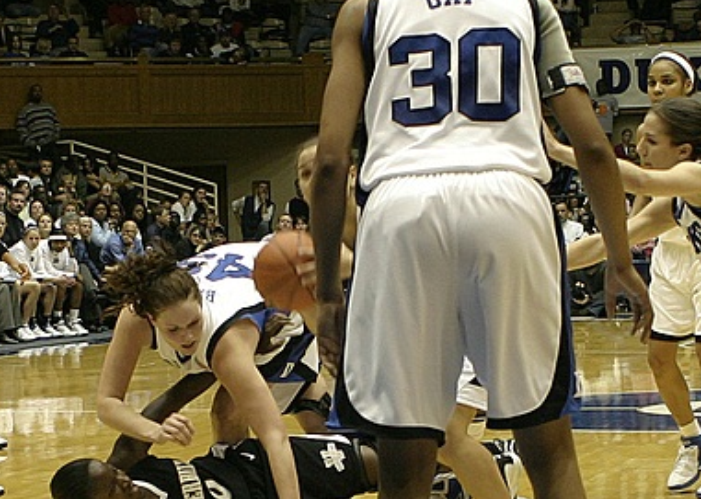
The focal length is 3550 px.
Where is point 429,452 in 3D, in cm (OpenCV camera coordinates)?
(17, 42, 743)

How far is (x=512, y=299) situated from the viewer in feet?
23.8

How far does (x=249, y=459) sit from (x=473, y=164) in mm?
4972

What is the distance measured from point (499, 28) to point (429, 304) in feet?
1.95

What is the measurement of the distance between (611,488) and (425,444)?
8063 mm

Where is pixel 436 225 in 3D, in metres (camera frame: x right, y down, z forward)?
(0.18, -0.05, 7.24)

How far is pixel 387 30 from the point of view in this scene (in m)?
7.43

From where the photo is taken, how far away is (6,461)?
18.6 meters

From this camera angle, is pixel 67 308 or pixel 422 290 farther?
pixel 67 308

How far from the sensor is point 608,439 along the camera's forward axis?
62.3 ft

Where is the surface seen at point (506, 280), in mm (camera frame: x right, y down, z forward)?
(317, 63, 7213)

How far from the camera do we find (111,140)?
57672 millimetres

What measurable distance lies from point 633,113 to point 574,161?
46.6m

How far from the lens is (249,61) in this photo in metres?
56.0

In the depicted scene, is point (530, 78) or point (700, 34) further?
point (700, 34)

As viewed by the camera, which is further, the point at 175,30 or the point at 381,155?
the point at 175,30

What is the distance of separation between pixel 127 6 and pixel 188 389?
1770 inches

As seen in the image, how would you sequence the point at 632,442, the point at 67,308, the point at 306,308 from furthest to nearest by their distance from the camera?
1. the point at 67,308
2. the point at 632,442
3. the point at 306,308

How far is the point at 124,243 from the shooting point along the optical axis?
1746 inches

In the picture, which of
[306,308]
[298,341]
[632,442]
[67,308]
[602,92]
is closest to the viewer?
[306,308]

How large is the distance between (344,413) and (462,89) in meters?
0.72

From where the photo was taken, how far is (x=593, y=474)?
53.6ft

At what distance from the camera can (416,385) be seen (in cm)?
728
